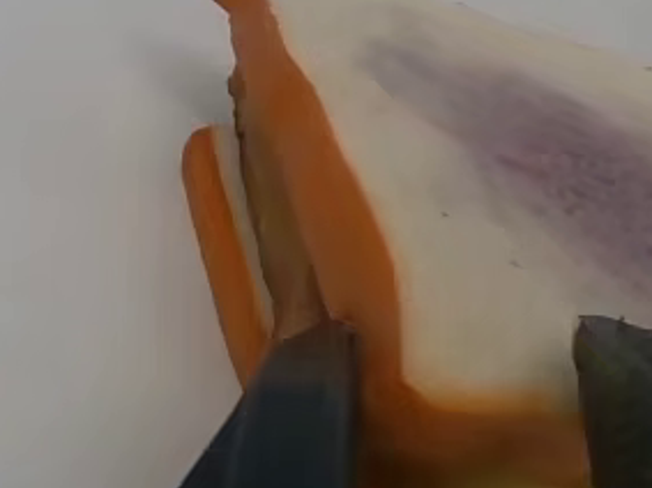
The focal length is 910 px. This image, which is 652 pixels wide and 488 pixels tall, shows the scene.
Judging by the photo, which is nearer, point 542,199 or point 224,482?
point 224,482

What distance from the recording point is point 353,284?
102 mm

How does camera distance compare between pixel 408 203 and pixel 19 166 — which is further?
pixel 19 166

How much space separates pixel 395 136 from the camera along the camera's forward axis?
0.397ft

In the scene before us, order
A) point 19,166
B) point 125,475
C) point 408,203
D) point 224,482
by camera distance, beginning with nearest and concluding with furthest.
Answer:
point 224,482, point 408,203, point 125,475, point 19,166

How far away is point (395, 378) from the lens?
9.2 cm

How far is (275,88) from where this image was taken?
130 millimetres

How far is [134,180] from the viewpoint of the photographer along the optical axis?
176 mm

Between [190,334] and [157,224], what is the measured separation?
0.081 feet

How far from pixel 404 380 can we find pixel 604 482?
22 millimetres

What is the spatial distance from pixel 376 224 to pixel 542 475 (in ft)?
0.112

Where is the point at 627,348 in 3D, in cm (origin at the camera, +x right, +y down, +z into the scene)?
(2.8, 1.0, 8.3)

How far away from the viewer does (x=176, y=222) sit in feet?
0.571

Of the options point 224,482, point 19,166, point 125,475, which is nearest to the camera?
point 224,482

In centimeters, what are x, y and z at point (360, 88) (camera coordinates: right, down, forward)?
(0.5, -2.2, 12.9)

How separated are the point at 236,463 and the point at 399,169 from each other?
0.178ft

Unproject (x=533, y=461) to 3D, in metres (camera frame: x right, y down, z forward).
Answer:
(0.023, 0.024, 0.098)

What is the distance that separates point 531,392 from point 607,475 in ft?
0.049

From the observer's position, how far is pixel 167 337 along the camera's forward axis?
0.510 ft

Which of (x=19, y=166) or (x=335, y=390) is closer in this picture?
(x=335, y=390)

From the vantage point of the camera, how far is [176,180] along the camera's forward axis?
0.181 metres

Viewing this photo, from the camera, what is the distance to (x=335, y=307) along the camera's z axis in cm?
10.2

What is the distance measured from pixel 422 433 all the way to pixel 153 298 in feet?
0.259
